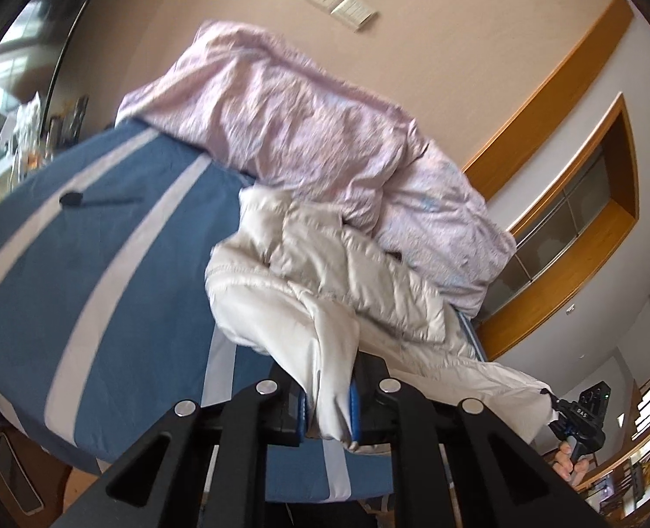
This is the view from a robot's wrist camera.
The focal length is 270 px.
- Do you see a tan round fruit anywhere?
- No.
- Locate the pink duvet and estimate the distance from the camera (centimeters).
- (287, 115), 47 cm
- Checking: how far is point (314, 400) from point (250, 156)? Round it.
- Just about 49 cm.
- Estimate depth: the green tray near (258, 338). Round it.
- I can't find the green tray in this picture.
